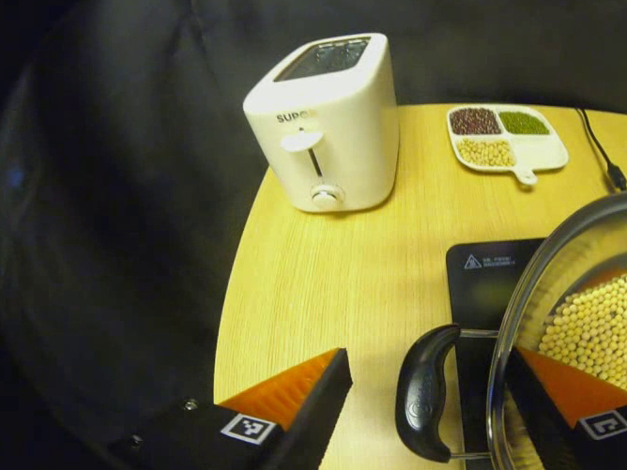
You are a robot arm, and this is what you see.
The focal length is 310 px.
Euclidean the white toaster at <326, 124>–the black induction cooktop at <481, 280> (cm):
19.3
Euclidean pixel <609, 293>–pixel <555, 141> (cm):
28.1
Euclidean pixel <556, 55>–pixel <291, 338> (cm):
53.3
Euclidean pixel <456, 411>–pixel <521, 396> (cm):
10.8
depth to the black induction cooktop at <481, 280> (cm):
19.9
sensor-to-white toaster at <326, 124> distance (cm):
24.1
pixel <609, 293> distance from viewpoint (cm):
12.4
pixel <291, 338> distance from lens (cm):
27.2
